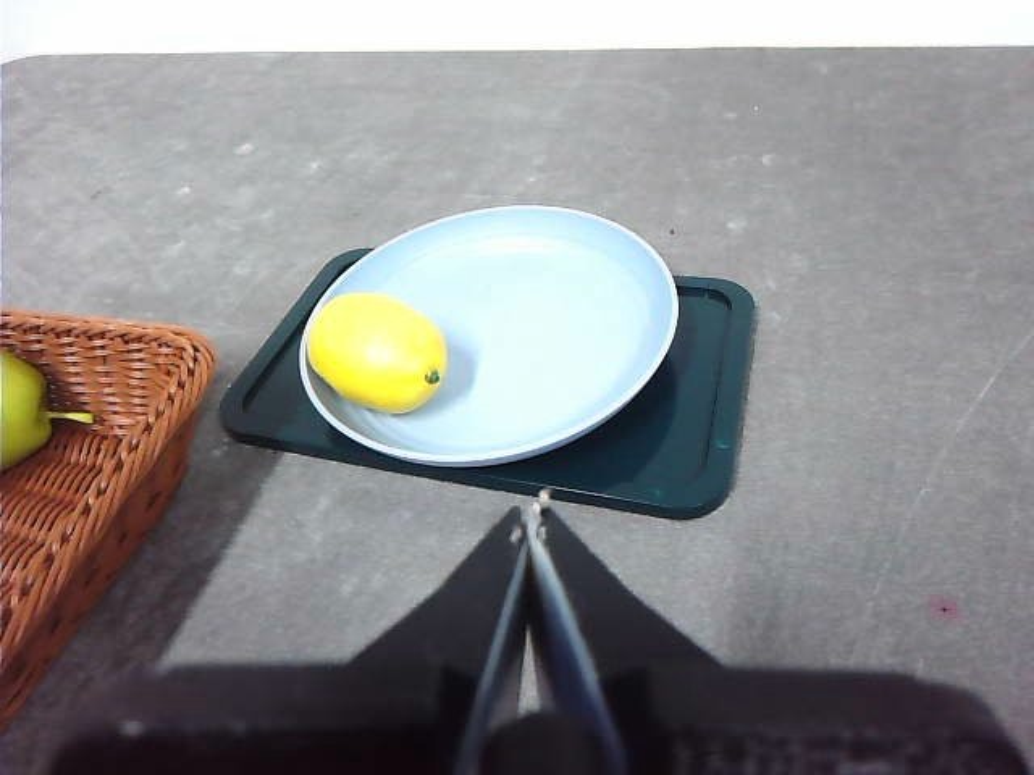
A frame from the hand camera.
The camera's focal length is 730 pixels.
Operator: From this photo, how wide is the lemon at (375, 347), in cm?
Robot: 7.0 centimetres
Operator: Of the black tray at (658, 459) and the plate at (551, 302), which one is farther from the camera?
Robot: the plate
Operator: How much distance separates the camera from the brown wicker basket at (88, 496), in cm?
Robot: 28.5 centimetres
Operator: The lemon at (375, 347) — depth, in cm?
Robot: 33.9 centimetres
